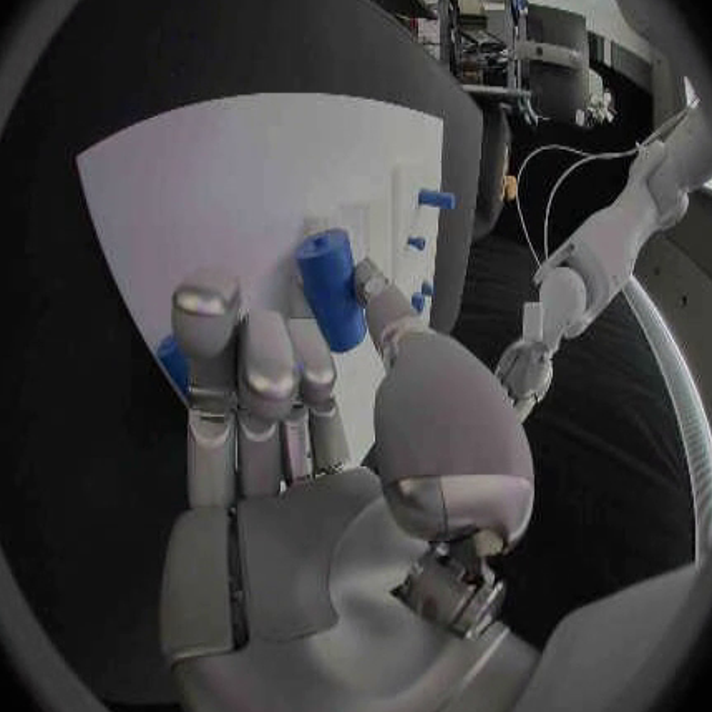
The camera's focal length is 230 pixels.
What depth would a depth sensor at the camera report for the point at (251, 294)?
a) 8.4 inches
b) 5.0 inches
b
From this vantage point, how far off is the board at pixel (209, 193)?
a) 2.4 inches
b) 3.4 inches
b
Which of the point at (359, 231) or the point at (246, 133) is the shorter distance from the camera?
a) the point at (246, 133)
b) the point at (359, 231)
a
the depth at the point at (468, 316)?
a) 55.4 inches
b) 27.6 inches
c) 6.8 inches
d) 13.7 inches
a
The point at (429, 307) — depth?
a) 16.1 inches
b) 8.2 inches
a
Order the point at (507, 264) and the point at (319, 92) by distance to the camera: which is closest?
a) the point at (507, 264)
b) the point at (319, 92)
b
